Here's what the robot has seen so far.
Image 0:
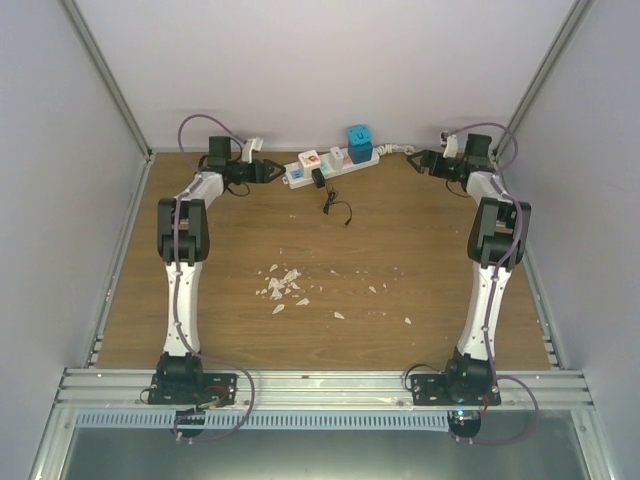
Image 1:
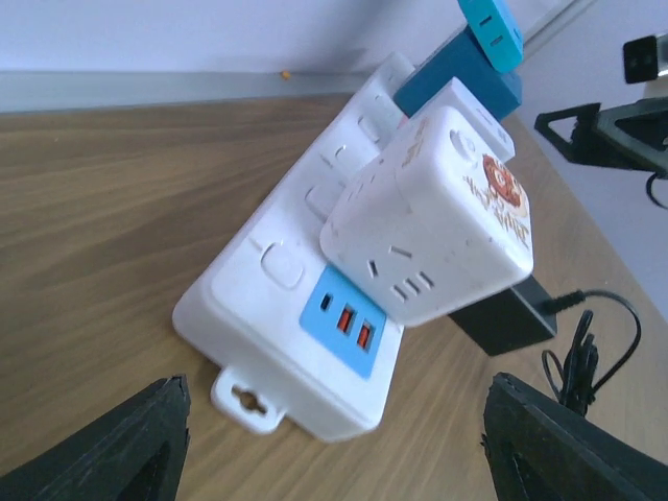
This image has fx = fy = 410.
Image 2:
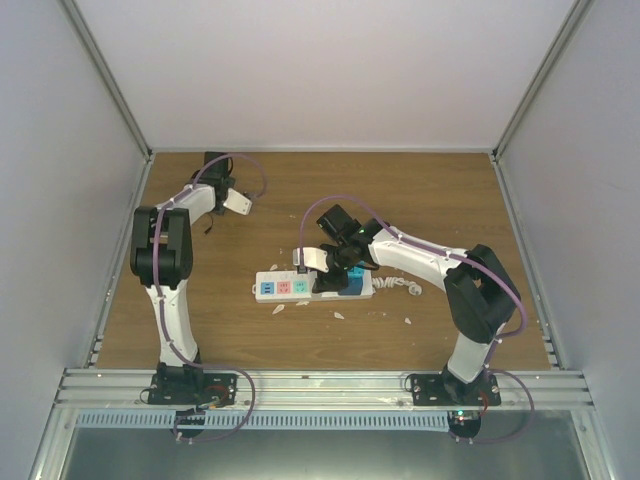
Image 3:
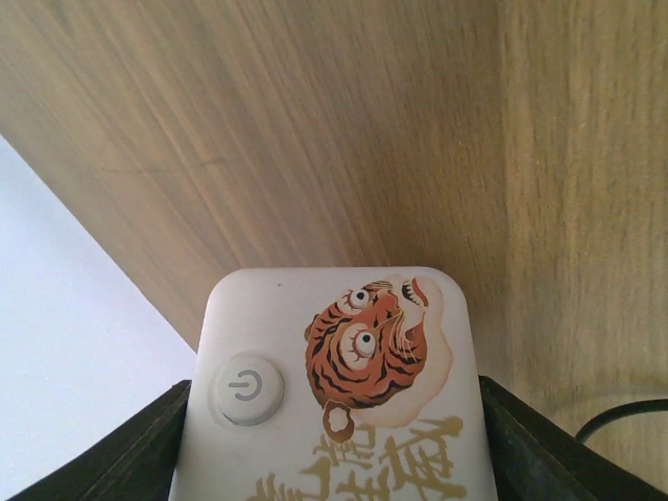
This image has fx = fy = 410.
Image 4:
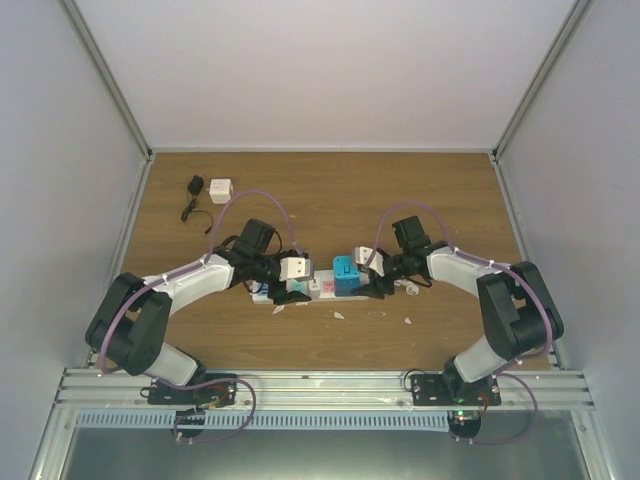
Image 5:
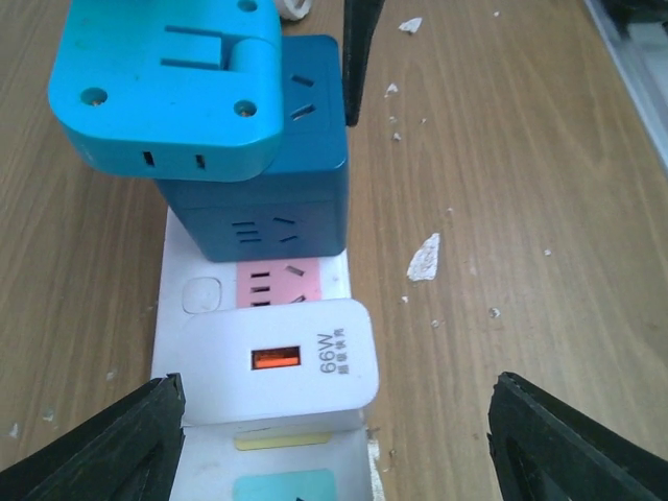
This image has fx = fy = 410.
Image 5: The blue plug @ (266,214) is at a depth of 13 cm.
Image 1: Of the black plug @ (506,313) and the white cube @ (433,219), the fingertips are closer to the white cube.
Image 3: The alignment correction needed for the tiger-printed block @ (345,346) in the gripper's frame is 0 cm right and 2 cm up.
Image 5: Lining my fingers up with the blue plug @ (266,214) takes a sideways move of 2 cm left.
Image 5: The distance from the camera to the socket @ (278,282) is 16 cm.
